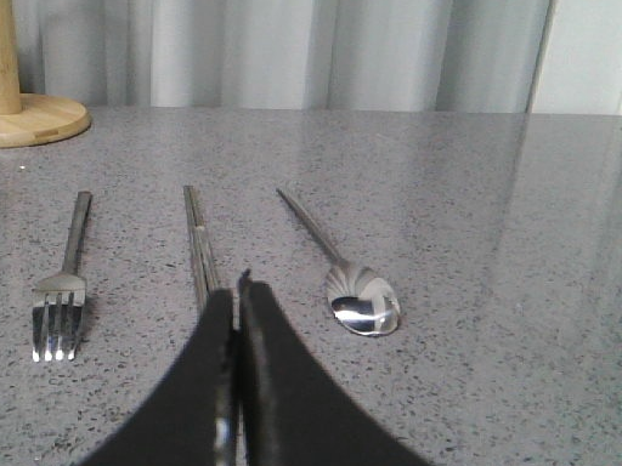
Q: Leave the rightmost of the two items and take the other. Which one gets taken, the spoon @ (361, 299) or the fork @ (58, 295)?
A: the fork
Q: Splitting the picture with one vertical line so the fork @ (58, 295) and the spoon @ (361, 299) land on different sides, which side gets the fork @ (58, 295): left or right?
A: left
